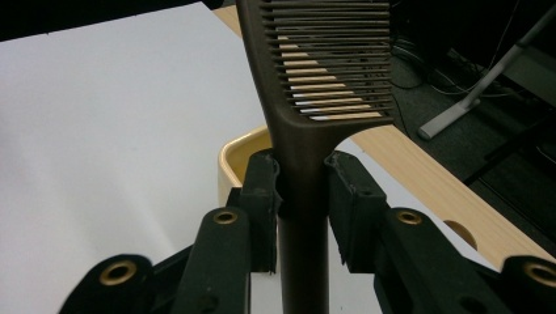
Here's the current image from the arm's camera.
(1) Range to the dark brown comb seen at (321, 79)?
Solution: around 9.7 cm
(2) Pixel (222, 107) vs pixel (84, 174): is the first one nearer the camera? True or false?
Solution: false
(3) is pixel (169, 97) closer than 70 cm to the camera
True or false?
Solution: true
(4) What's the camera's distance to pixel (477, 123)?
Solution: around 145.3 cm
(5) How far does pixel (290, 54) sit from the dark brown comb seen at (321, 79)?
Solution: around 1.4 cm
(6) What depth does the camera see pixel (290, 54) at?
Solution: around 9.6 cm
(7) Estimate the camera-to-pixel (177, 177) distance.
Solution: around 30.3 cm
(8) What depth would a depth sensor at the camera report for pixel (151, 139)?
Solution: around 32.7 cm
